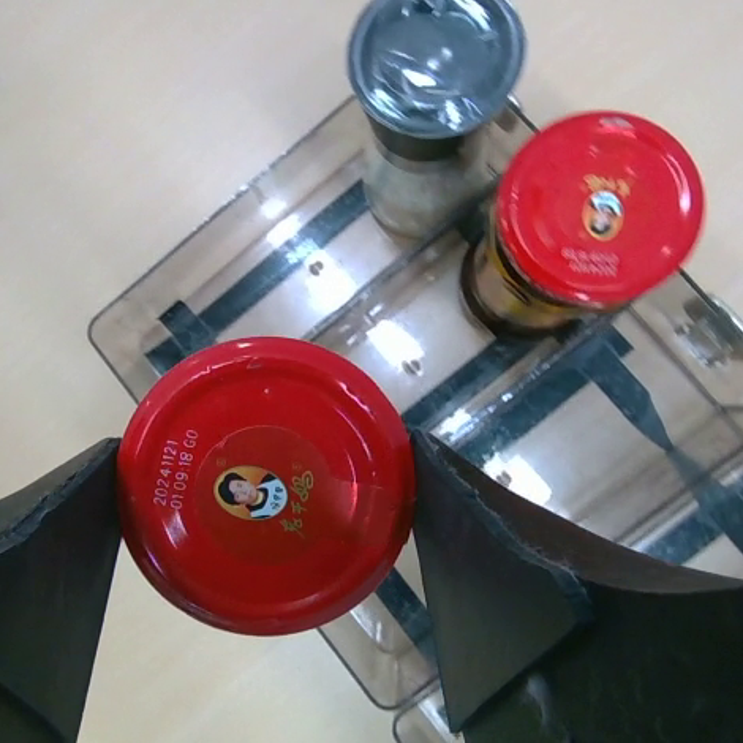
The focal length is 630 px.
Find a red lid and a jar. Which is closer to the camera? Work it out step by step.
Red lid: pixel (267, 465), depth ~ 13.2 cm
Jar: pixel (437, 51), depth ~ 22.2 cm
Compare the depths: 13.2 < 22.2
Closer: red lid
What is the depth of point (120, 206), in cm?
38.3
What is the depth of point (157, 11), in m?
0.389
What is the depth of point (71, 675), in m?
0.105
